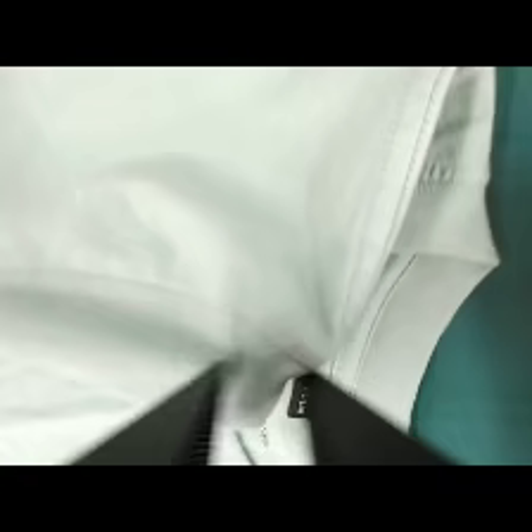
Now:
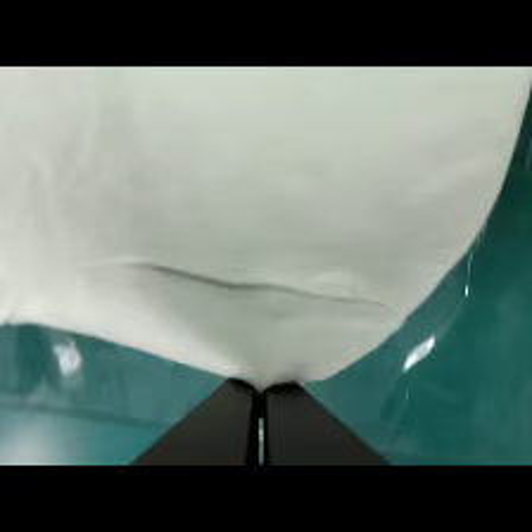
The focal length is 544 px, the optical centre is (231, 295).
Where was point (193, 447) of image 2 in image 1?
on the gripper
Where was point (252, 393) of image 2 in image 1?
on the gripper
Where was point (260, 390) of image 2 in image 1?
on the gripper
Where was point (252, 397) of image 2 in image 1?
on the gripper
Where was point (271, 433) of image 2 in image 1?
on the gripper
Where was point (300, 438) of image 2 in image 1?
on the gripper
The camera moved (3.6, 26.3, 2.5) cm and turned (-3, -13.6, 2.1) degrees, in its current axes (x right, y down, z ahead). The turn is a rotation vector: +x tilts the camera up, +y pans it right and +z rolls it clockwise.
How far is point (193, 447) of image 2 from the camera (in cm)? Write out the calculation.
Match in image 1: it moves with the camera, so can't triangulate
Depth ≈ 11.0 cm
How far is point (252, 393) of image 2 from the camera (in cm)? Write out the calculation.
Match in image 1: it moves with the camera, so can't triangulate
Depth ≈ 14.3 cm
